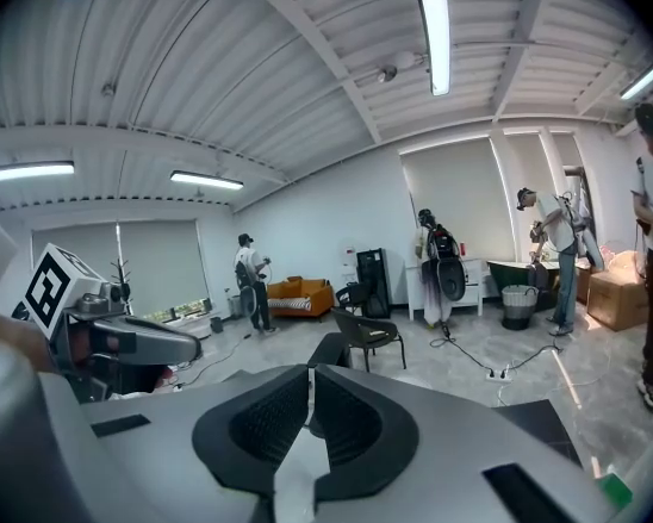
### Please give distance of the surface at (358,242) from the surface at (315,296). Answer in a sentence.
The 3D distance between the surface at (358,242) and the surface at (315,296) comes to 1.17 m.

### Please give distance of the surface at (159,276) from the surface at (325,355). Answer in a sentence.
The 3D distance between the surface at (159,276) and the surface at (325,355) comes to 4.06 m.

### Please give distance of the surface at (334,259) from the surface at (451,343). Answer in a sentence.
The 3D distance between the surface at (334,259) and the surface at (451,343) comes to 2.25 m.

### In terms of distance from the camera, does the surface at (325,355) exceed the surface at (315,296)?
no

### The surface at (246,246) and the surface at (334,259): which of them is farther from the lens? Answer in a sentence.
Of the surface at (246,246) and the surface at (334,259), the one with the larger depth is the surface at (334,259).

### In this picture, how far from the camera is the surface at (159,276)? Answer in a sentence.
The camera is separated from the surface at (159,276) by 2.69 m.

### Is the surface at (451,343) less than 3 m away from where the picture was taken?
yes

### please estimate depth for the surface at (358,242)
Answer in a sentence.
From the viewpoint of this photo, the surface at (358,242) is 3.07 m away.

